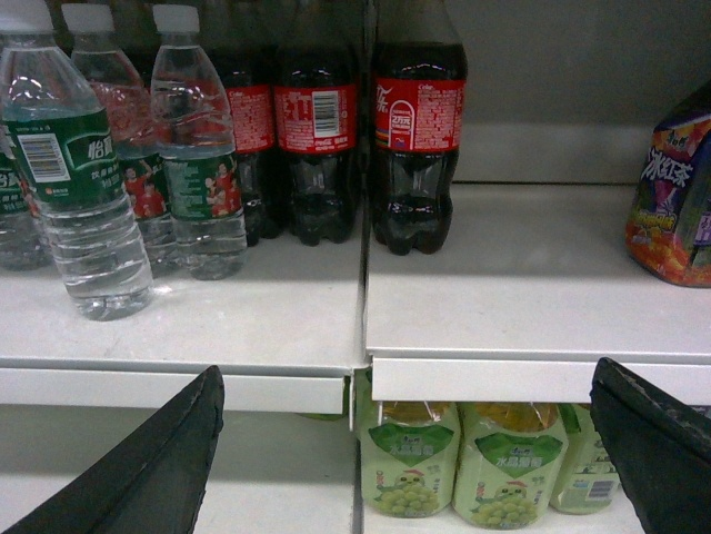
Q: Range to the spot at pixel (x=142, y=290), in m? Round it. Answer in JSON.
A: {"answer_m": 0.37}
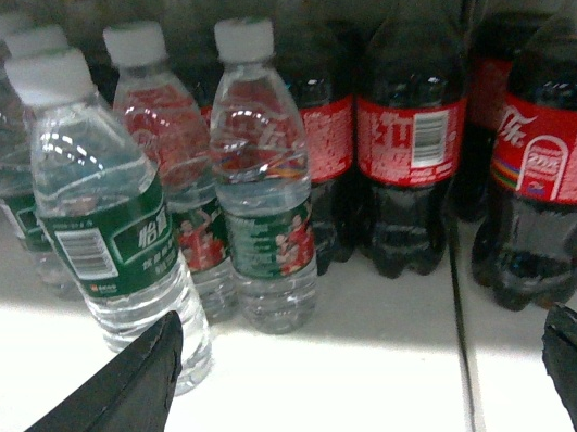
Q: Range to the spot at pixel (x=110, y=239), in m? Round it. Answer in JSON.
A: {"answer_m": 0.22}
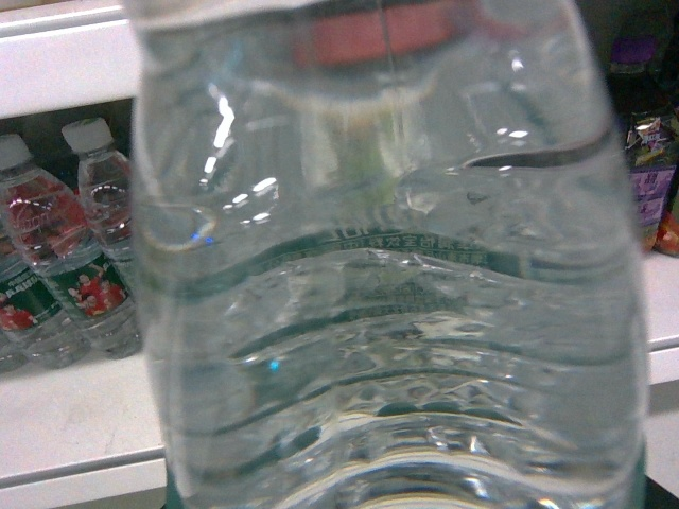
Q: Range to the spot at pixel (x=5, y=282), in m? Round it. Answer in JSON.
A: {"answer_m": 0.36}
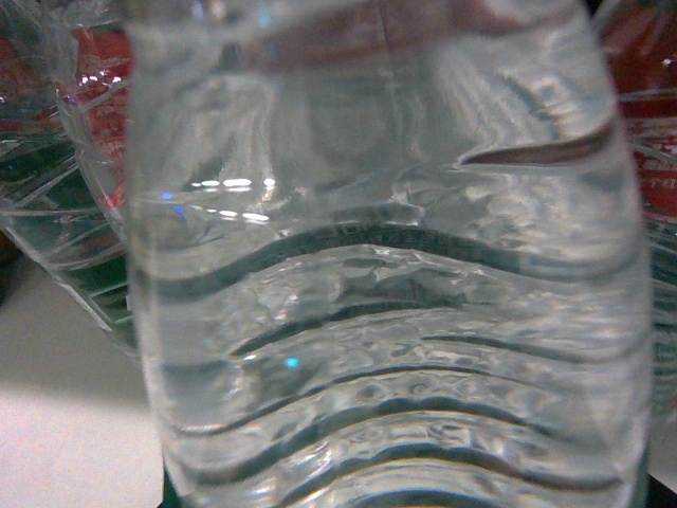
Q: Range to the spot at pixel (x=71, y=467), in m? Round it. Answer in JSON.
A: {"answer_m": 0.23}
